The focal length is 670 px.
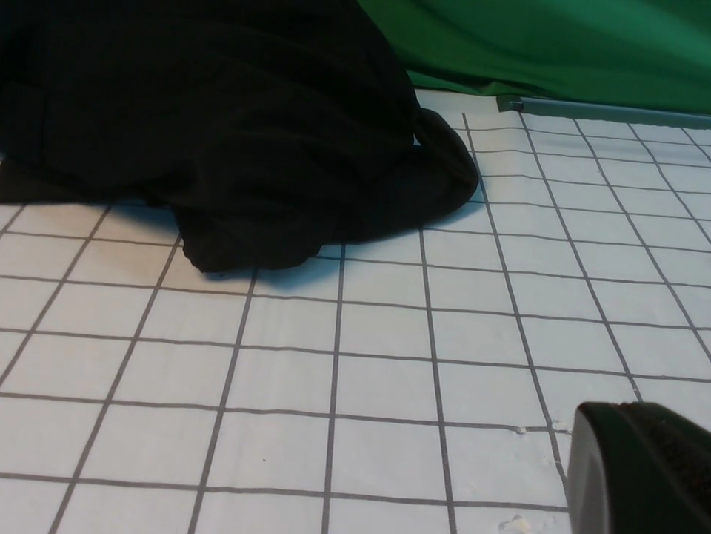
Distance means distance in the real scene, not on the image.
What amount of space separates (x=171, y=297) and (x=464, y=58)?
1.251 ft

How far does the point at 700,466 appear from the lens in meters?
0.092

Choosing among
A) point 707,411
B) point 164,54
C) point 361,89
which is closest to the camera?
point 707,411

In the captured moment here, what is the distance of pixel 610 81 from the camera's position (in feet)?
1.960

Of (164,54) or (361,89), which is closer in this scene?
(164,54)

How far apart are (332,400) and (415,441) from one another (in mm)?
41

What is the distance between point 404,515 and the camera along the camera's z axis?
0.247 meters

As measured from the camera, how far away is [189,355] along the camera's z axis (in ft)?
1.003

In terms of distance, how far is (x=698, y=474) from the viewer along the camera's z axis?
90mm

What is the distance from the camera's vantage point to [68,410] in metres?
0.275

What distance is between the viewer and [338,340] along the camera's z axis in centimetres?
32.3

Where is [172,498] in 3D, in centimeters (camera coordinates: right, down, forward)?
(-6.6, 8.4, 24.6)

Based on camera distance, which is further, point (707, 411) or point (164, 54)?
point (164, 54)

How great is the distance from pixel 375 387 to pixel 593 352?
115 millimetres

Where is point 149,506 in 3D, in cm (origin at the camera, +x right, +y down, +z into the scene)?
(-7.4, 8.6, 24.2)

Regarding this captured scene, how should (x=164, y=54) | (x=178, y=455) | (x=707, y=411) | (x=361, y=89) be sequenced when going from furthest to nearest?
(x=361, y=89), (x=164, y=54), (x=707, y=411), (x=178, y=455)

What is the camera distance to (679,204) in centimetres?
46.6

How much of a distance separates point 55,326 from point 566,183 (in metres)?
0.344

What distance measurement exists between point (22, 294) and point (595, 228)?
335mm

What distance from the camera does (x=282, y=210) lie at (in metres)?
0.346

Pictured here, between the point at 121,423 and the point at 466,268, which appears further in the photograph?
the point at 466,268

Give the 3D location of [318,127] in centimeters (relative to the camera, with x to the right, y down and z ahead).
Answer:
(-2.1, -7.9, 37.9)

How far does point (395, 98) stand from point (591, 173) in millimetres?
161
